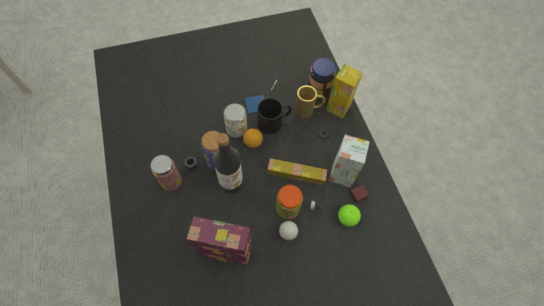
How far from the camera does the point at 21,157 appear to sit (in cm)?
205.6

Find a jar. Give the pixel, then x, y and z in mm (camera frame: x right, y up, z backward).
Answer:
[289, 201], at (50, -142, -1067)

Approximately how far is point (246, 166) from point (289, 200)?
0.785 feet

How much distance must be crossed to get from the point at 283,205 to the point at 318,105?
0.435m

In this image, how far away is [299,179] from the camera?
3.987 ft

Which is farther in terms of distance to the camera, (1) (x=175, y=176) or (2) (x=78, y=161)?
(2) (x=78, y=161)

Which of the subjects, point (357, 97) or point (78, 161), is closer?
point (78, 161)

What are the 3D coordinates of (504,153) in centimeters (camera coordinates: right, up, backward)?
(135.4, -0.5, -214.2)

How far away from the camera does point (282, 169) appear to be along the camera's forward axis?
1.199 metres

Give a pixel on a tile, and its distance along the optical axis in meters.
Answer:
(253, 103), 1.354 meters

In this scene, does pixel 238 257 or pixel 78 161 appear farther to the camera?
pixel 78 161

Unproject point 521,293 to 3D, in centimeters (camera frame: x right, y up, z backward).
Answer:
(121.5, -68.5, -179.2)

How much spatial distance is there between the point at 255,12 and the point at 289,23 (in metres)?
1.178

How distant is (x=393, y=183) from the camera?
1.227 meters

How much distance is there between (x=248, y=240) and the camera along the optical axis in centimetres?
98.2

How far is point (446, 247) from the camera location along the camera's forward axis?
74.23 inches

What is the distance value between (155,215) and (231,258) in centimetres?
29.4

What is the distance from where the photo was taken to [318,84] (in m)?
1.297

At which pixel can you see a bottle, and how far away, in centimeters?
(227, 166), 102.1 centimeters

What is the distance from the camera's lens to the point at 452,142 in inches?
85.39
